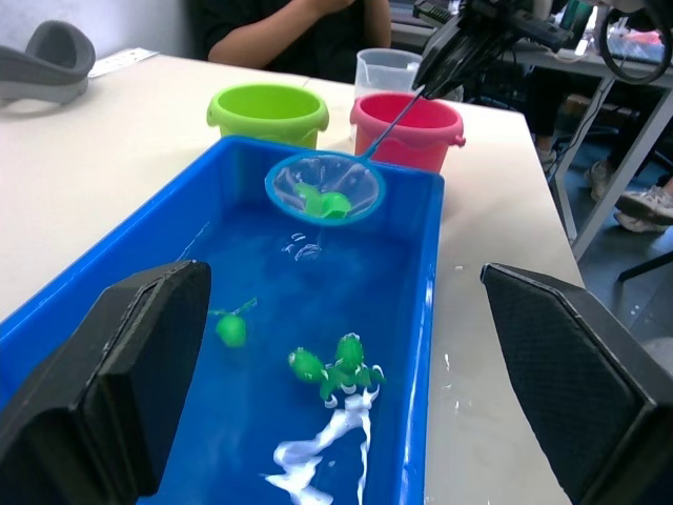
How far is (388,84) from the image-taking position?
0.54 metres

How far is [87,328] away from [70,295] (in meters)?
0.19

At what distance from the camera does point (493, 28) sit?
1.002 ft

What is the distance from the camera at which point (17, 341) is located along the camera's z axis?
7.84 inches

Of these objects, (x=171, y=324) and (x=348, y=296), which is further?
(x=348, y=296)

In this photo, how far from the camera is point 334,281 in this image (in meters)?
0.33

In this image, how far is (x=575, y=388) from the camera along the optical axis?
0.07 meters

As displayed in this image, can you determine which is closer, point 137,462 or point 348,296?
point 137,462

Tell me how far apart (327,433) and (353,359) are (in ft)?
0.15

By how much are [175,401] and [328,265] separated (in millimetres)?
269

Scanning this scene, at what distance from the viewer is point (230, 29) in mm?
1036

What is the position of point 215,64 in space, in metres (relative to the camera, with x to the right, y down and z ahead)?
(-0.243, -0.375, 0.861)

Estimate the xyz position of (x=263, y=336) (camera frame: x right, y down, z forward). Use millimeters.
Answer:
(-47, 60, 279)

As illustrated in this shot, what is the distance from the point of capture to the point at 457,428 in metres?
0.25

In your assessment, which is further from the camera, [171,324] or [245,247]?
[245,247]

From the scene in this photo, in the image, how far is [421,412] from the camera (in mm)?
177

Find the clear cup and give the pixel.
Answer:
(384,71)

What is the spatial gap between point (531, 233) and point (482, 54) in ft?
0.69
